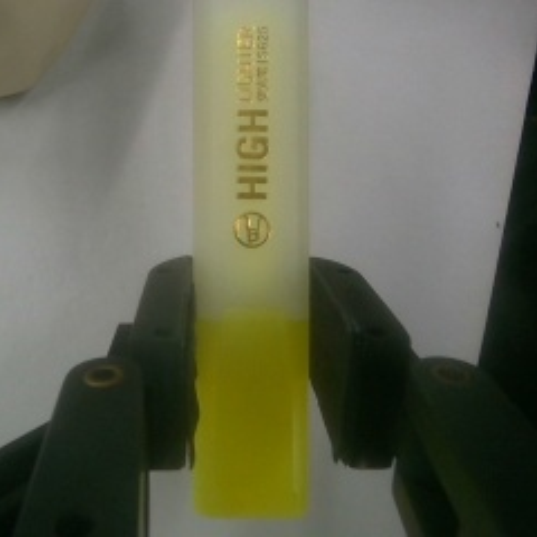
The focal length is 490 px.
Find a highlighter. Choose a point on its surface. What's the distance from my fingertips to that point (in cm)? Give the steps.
Where the fingertips would meet: at (245, 301), depth ≈ 11.4 cm
Highlighter: at (251, 48), depth ≈ 8.4 cm
Forward = object depth - fingertip depth = 8.4 - 11.4 = -3.0 cm
Right of the fingertips ≈ -0.1 cm
Down from the fingertips ≈ -4.6 cm
Distance = √(forward² + right² + down²) = √((-3.0)² + (-0.1)² + (-4.6)²) = 5.5 cm
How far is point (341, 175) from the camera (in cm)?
16.7
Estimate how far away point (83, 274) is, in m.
0.145
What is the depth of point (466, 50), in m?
0.191
